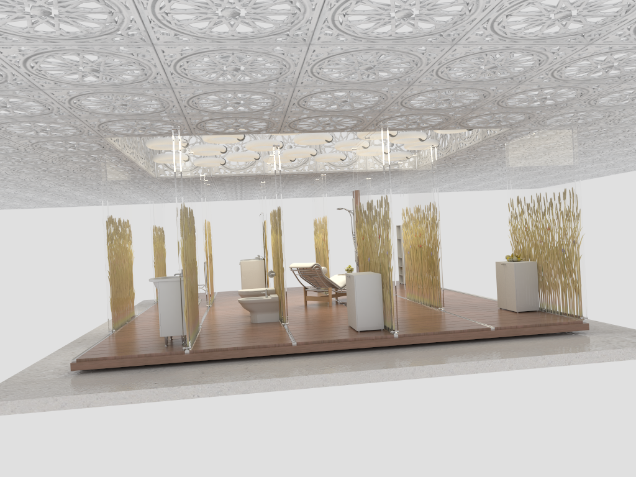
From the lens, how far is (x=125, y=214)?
9.23 metres

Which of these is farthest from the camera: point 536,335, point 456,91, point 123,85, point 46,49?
point 536,335

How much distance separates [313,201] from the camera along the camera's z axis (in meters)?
13.3

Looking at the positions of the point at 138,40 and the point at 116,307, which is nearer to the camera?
the point at 138,40

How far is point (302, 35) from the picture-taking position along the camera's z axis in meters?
4.26

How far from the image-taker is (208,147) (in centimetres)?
1035

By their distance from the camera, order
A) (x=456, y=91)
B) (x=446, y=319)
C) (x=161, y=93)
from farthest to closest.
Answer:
(x=446, y=319)
(x=456, y=91)
(x=161, y=93)

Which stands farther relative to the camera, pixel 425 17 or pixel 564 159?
pixel 564 159

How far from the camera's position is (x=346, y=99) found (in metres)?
6.34

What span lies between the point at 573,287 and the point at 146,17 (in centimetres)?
606

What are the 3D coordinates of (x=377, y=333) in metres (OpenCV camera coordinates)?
(0.75, 1.19, 6.91)

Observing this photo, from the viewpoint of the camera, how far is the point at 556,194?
749 cm

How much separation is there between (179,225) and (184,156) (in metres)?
0.87

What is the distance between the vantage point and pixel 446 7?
3.87 meters

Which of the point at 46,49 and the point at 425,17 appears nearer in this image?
the point at 425,17

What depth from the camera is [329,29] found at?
13.7ft

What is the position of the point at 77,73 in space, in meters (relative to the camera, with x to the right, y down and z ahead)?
(-2.14, -1.47, 4.91)

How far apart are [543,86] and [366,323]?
3.50 m

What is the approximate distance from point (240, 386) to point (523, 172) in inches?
212

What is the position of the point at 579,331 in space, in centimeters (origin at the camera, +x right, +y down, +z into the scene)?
(343, 122, 723)

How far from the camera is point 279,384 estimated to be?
556 centimetres

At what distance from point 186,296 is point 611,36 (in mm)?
5074

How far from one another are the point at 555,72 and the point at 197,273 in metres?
5.18
